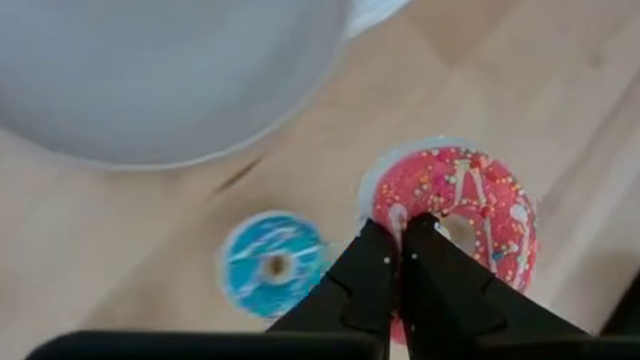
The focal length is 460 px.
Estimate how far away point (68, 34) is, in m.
0.194
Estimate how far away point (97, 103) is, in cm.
19.5
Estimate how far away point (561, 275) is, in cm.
28.2
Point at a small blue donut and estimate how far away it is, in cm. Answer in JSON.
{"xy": [276, 251], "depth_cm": 20.8}
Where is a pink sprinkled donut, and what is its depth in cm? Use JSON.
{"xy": [437, 177], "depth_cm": 10.3}
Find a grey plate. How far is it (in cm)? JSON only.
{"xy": [142, 54], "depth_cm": 20.4}
